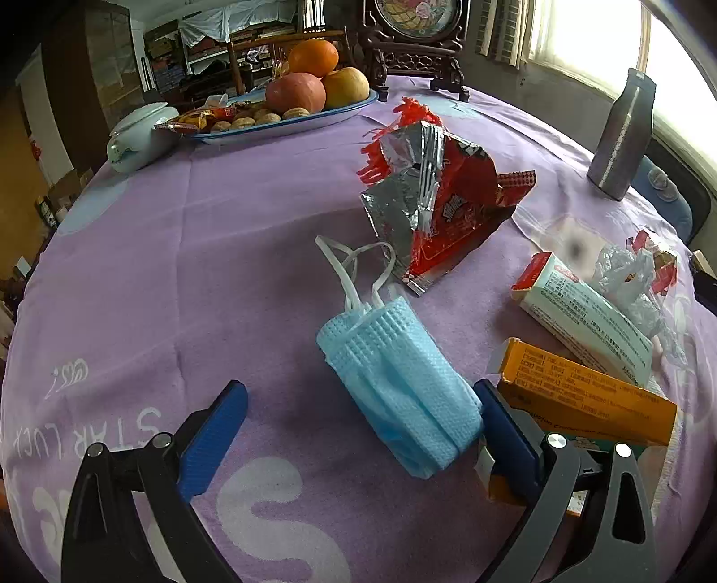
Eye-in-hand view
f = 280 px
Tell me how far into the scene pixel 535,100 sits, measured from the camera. 84.8cm
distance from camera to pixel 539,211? 19.6cm
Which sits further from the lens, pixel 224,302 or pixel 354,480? Pixel 224,302
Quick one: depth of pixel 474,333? 13.2cm
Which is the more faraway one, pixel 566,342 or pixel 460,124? Pixel 460,124
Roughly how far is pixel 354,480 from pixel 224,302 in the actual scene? 11.4cm
